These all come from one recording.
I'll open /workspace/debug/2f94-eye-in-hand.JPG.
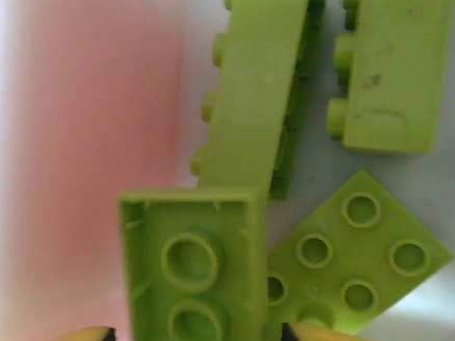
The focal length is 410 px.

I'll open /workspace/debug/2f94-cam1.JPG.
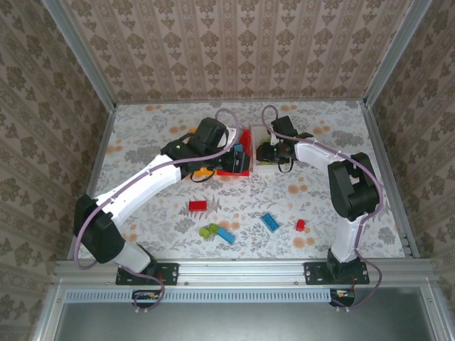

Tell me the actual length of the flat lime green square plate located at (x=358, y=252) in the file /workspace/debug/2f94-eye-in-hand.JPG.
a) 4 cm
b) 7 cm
a) 4 cm

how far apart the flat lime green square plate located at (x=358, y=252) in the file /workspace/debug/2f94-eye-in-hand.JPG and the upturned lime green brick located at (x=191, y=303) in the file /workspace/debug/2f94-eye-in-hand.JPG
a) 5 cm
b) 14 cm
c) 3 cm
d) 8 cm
a) 5 cm

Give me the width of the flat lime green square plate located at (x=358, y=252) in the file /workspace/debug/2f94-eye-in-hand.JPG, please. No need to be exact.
3 cm

